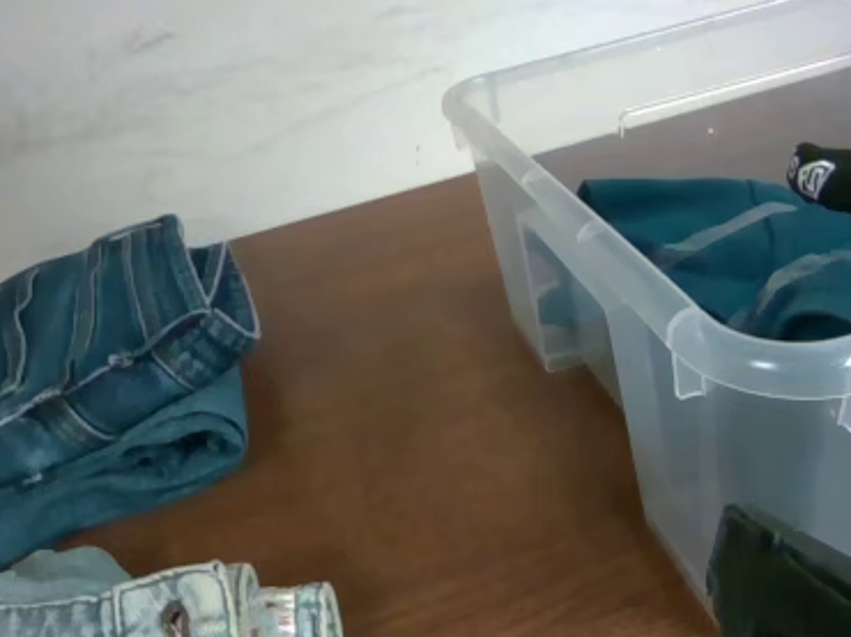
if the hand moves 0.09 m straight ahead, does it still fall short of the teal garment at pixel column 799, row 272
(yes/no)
yes
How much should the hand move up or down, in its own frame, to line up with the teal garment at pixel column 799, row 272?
Go 0.045 m down.
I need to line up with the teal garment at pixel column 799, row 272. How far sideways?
0.166 m to the right, roughly.
